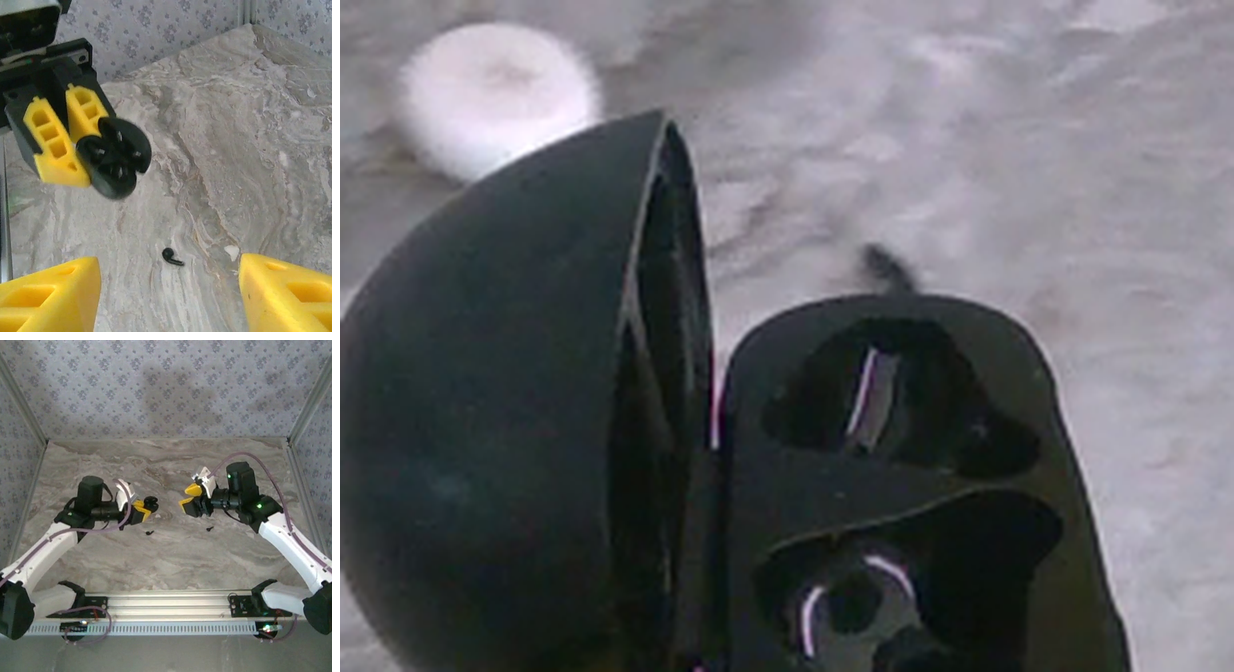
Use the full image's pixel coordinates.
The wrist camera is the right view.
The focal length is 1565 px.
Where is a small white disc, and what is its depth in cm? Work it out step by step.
Pixel: (497, 101)
Edge pixels: (404, 133), (575, 51)
Size in pixels = √((575 − 404)² + (133 − 51)²) = 190 px
Physical size ≈ 4.9 cm
Depth = focal length × physical size ÷ size in pixels = 1565 × 4.9 ÷ 190 = 40.4 cm
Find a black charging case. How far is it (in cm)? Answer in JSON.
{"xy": [910, 626], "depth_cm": 7.9}
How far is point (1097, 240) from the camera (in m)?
0.43
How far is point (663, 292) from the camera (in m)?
0.08
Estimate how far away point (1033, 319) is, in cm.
40.8
